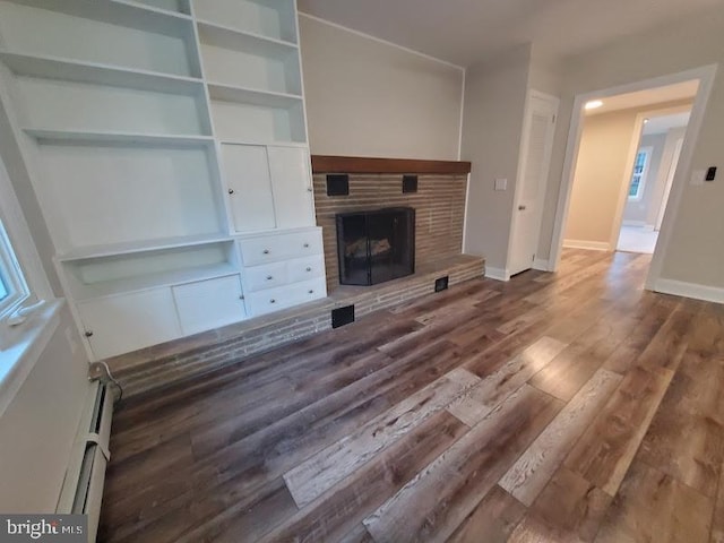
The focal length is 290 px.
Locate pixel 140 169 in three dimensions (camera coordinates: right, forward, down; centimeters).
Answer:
(-146, 189, -68)

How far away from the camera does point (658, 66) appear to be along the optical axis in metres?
2.63

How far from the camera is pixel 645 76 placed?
2.71 metres

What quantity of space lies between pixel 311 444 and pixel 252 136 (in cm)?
215

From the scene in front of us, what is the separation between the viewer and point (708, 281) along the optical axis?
269 centimetres

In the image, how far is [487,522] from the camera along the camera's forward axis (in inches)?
39.9

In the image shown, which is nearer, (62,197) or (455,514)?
(455,514)

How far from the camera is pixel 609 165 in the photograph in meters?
4.48

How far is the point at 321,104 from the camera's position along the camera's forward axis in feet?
8.34

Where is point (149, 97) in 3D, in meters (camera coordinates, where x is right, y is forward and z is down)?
(-1.36, 1.84, -1.11)

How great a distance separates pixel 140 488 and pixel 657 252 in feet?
14.5

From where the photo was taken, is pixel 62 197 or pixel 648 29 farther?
pixel 648 29

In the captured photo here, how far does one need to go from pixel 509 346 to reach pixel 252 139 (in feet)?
7.64

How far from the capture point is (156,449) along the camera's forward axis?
52.7 inches

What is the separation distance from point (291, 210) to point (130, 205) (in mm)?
1036

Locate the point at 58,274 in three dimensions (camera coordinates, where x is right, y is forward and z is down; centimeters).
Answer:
(-160, 151, 1)

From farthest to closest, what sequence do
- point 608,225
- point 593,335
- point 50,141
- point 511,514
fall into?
point 608,225, point 593,335, point 50,141, point 511,514

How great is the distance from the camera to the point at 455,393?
64.1 inches

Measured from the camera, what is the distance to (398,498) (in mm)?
1095

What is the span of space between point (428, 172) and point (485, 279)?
1460 millimetres

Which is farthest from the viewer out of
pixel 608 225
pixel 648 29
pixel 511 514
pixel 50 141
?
pixel 608 225

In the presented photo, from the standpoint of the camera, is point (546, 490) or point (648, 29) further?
point (648, 29)

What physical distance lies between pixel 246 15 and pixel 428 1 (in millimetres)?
1324
